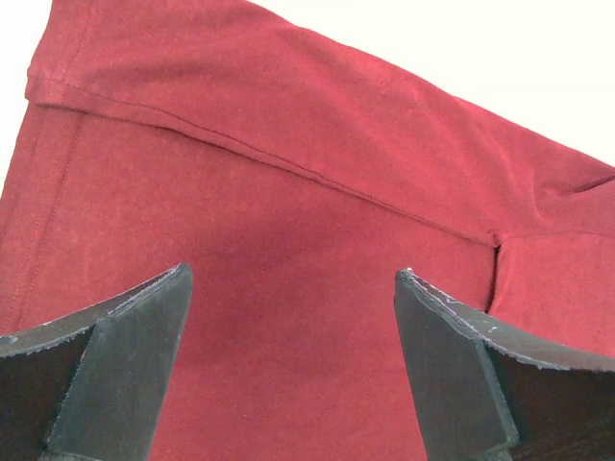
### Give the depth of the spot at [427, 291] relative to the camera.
The depth is 11.7cm.

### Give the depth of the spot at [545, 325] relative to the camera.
The depth is 35.1cm.

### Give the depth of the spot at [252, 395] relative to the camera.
The depth is 26.3cm.

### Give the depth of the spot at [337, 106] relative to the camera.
The depth is 28.7cm.

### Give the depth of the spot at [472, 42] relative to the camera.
The depth is 34.1cm.

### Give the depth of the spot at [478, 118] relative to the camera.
The depth is 32.9cm.

